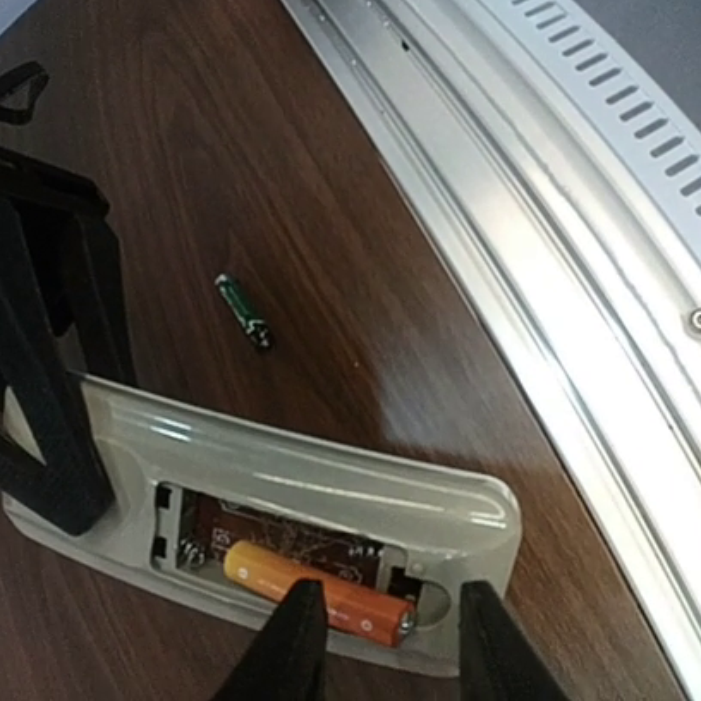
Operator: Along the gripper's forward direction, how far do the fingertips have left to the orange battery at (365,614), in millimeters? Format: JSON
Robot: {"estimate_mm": 7}
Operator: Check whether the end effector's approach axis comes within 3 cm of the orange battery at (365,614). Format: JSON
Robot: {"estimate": true}
